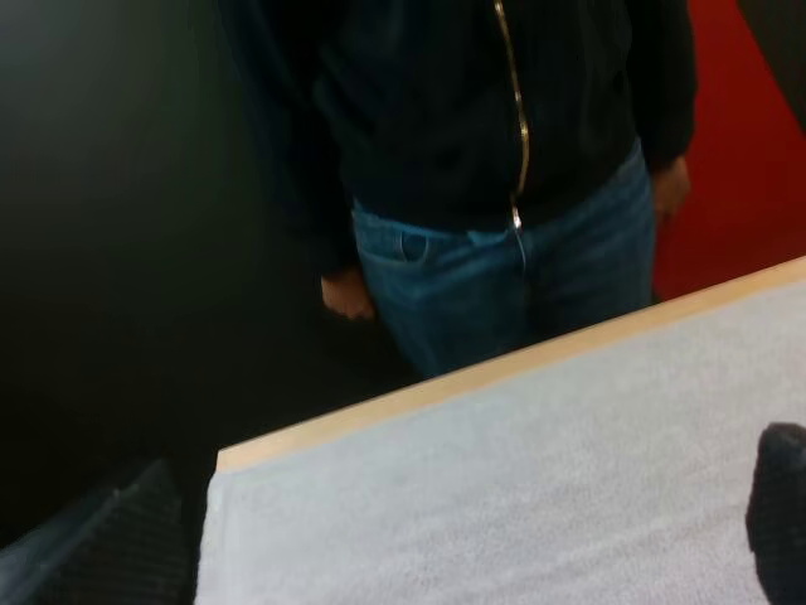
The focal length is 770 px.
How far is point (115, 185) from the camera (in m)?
1.08
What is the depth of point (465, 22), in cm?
75.1
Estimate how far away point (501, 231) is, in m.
0.90
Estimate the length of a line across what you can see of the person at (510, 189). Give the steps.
Physical size ≈ 54.8 cm
Edge pixels: (273, 189), (685, 189)
Size in pixels = 685 − 273 = 412 px
